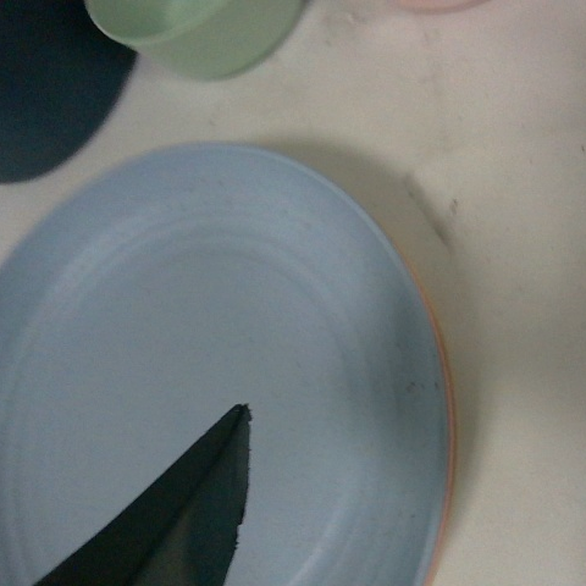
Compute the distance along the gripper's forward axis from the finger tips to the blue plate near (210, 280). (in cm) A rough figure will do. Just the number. 12
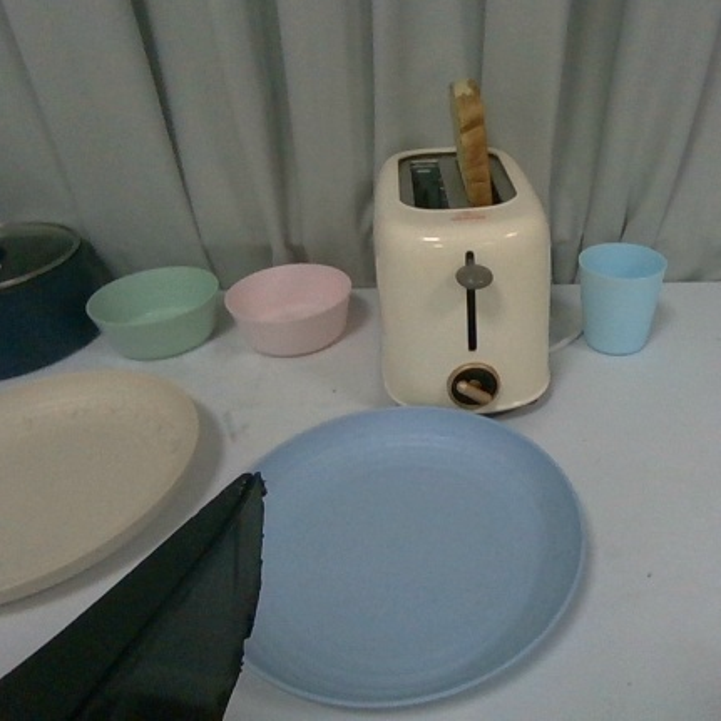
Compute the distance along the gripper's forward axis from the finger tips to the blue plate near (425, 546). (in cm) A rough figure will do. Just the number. 21
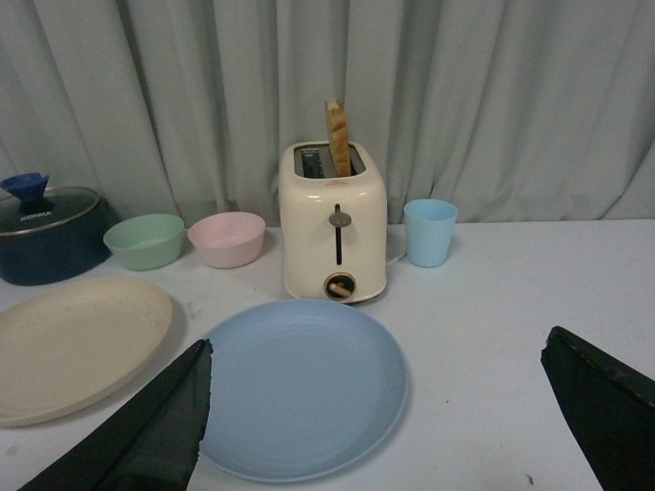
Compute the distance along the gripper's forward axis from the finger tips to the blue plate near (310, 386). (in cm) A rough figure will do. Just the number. 21
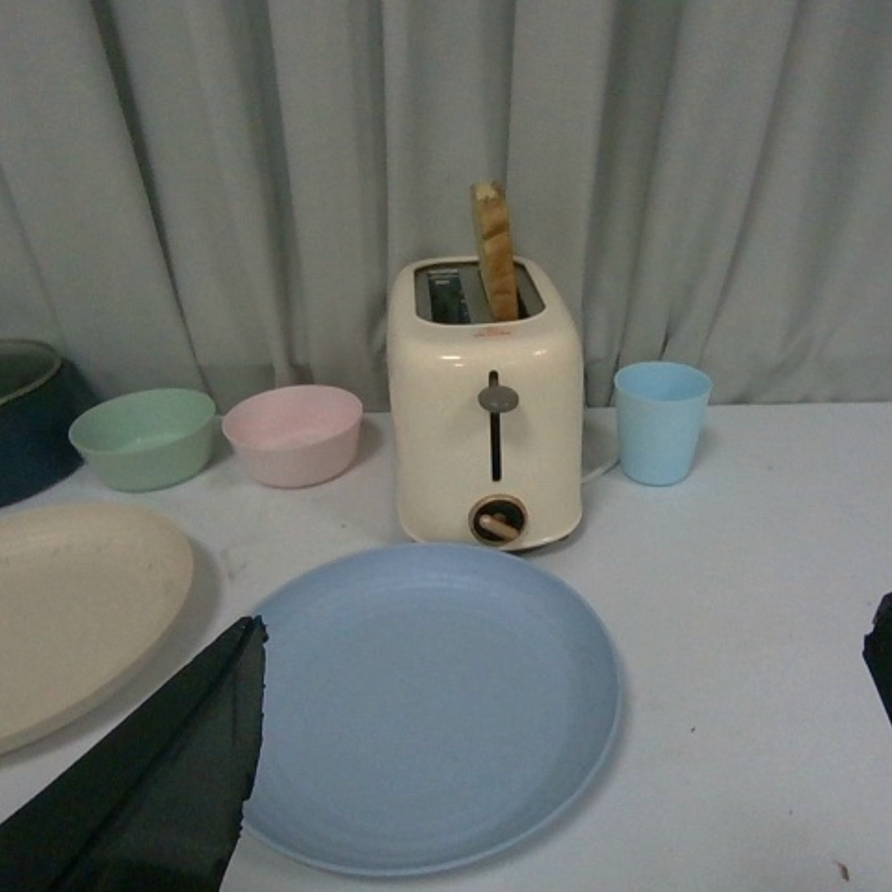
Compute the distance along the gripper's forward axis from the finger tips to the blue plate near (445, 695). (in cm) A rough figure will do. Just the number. 22
